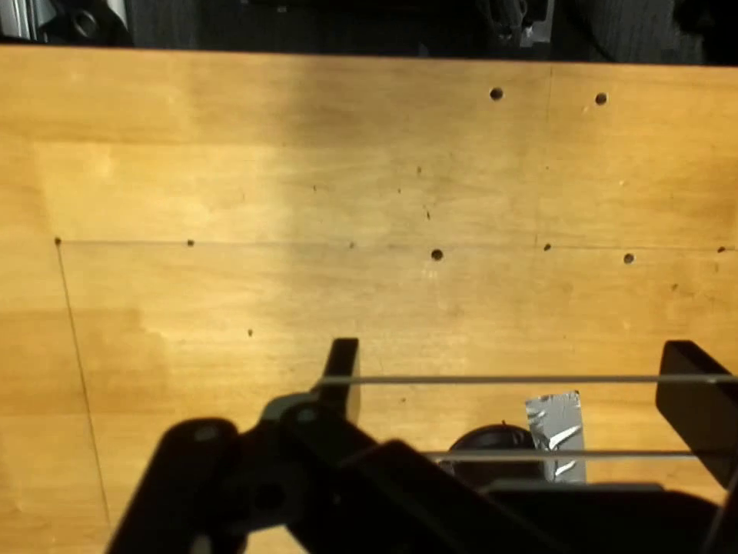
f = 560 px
Of the point at <675, 208> and the point at <393, 460>, the one farther from the camera is the point at <675, 208>.
As far as I can tell, the point at <51, 260> is 0.430 meters from the camera.
The distance between the lens and the point at <11, 117> is 0.397 meters.
From the point at <659, 265> to the point at <51, 260> it is 0.461 meters.
The camera is separated from the point at <659, 265> by 0.431 meters.
Relative to the camera, the point at <4, 305> sits at a depth of 0.441 meters.
